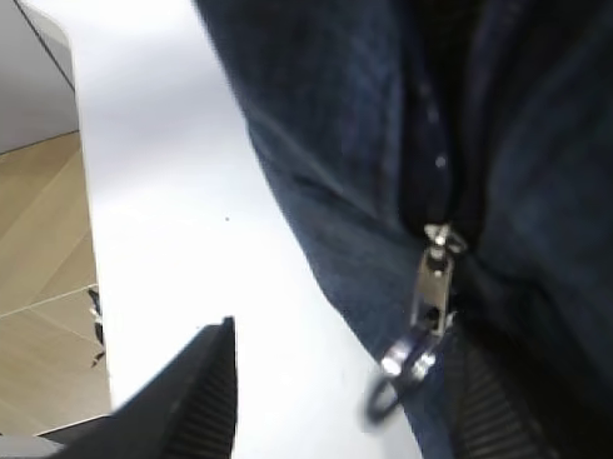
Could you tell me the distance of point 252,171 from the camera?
235 mm

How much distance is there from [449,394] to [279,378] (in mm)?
81

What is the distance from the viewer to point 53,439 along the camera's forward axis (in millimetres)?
846

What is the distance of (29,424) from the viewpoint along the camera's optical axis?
3.203 feet

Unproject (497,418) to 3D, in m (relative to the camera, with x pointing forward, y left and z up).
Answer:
(0.090, -0.028, -0.028)

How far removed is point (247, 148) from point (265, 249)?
4.8 cm

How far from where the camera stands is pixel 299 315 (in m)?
0.199

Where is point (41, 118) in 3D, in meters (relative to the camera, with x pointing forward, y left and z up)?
(1.248, 0.516, 0.218)

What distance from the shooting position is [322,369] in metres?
0.188

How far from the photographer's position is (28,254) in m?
1.143

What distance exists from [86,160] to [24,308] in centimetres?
93.2

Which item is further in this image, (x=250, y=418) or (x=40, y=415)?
(x=40, y=415)

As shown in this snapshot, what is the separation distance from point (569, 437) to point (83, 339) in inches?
41.05

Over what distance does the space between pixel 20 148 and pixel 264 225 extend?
1.229m

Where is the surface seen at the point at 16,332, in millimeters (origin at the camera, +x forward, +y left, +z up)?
(1063, 479, -170)

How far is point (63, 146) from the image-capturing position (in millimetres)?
1277

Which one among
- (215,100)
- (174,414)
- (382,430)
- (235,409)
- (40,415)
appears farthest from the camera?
(40,415)

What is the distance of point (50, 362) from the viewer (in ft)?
3.352

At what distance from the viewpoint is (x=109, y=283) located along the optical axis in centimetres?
21.8

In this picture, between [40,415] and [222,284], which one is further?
[40,415]

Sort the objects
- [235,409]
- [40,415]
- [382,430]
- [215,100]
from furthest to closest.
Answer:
[40,415] → [215,100] → [382,430] → [235,409]

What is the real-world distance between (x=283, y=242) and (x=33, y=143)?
1226mm

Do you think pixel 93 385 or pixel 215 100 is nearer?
pixel 215 100
